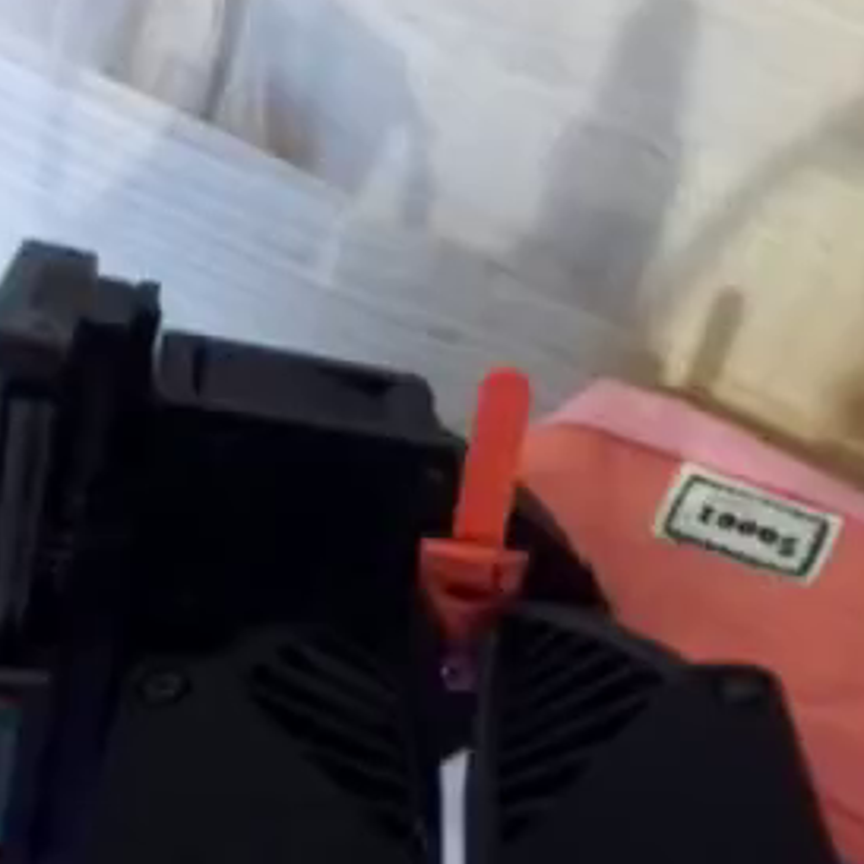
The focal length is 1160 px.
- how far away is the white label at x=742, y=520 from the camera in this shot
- I'd say 0.26 m.
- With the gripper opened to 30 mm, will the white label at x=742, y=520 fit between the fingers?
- yes
